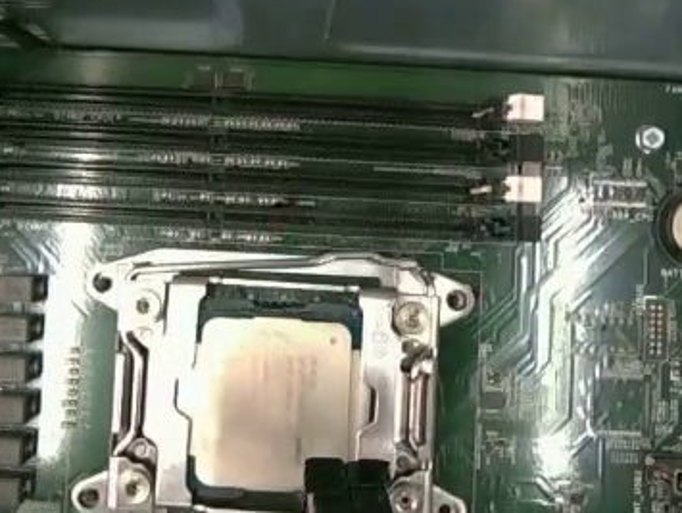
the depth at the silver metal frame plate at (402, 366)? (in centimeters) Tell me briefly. Roughly 20.0 cm from the viewpoint.
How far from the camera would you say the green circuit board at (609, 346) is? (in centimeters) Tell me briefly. 21.1 cm, roughly.
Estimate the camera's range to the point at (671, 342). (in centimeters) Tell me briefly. About 21.3 cm from the camera.
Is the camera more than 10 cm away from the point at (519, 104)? Yes
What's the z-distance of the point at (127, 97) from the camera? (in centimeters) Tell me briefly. 19.9 cm from the camera.
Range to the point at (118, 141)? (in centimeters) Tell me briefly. Close to 19.8 cm.
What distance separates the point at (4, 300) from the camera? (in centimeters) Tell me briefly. About 19.2 cm.
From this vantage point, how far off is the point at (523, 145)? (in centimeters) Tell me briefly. 19.2 cm or so.
